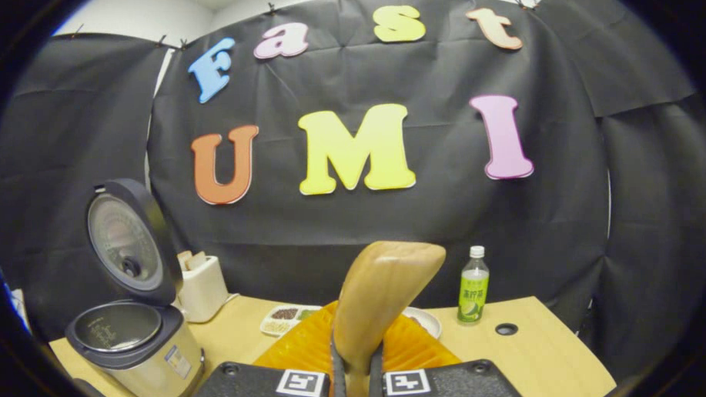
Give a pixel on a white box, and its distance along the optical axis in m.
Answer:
(202, 285), 0.553 m

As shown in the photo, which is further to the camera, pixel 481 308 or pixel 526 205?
pixel 526 205

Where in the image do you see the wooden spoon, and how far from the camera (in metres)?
(383, 294), 0.079 metres

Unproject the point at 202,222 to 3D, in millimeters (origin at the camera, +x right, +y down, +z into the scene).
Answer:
(-580, 102, 823)

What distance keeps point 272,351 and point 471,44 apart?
3.413 feet

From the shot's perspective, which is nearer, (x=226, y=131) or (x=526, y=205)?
(x=526, y=205)

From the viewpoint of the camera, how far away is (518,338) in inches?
14.38

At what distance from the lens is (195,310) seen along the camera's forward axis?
0.510 m

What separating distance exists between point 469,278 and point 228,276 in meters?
0.801

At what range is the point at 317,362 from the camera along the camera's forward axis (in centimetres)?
7.6

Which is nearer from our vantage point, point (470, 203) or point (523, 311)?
point (523, 311)

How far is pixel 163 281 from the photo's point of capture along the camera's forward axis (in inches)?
11.48

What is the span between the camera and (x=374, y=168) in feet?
2.404

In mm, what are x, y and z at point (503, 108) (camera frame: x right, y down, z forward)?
(483, -334, 637)

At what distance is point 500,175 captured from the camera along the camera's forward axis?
2.103ft

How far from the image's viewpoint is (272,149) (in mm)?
792

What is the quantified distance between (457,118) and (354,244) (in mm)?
549

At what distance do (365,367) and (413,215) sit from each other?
0.647 meters

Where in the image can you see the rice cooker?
(132, 344)

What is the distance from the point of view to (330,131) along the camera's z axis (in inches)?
30.00
